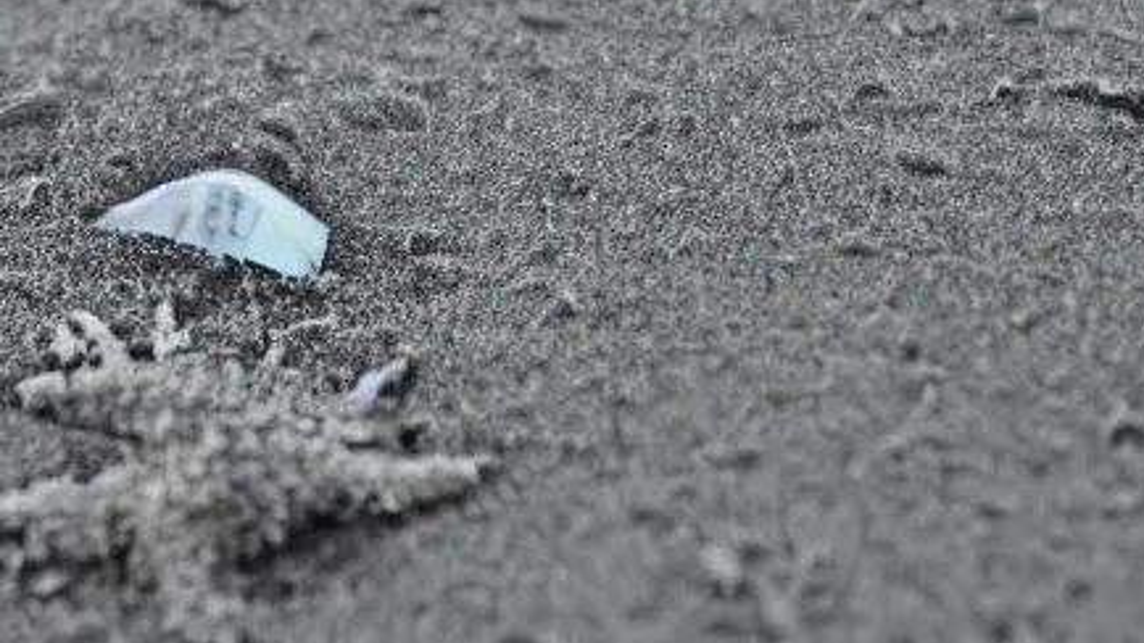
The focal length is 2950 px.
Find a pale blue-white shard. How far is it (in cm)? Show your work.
Pixel: (228, 220)
Opposite edges: (112, 209), (325, 241)
Size in the image = √((325 - 112)² + (241 - 209)²) = 215 px
True size ≈ 3.7 cm
Distance = focal length · true size / size in the image = 2950 · 3.7 / 215 = 50.8 cm
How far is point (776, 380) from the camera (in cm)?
47.0
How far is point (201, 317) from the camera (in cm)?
49.4
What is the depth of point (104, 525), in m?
0.456
